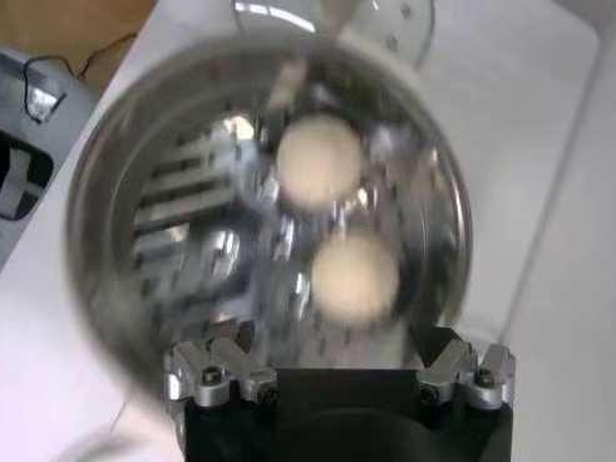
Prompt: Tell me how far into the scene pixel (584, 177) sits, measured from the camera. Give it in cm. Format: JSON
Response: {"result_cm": 55.1}

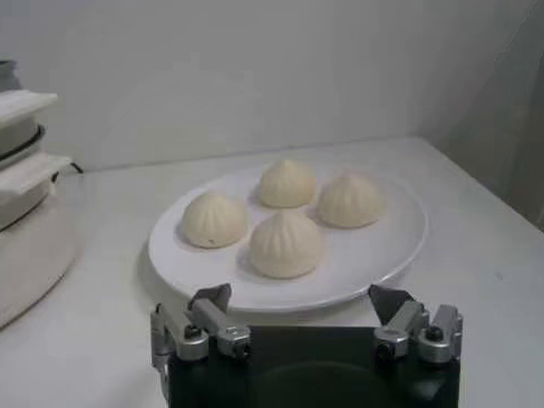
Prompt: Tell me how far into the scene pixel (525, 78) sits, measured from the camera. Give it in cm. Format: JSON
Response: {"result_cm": 66.0}

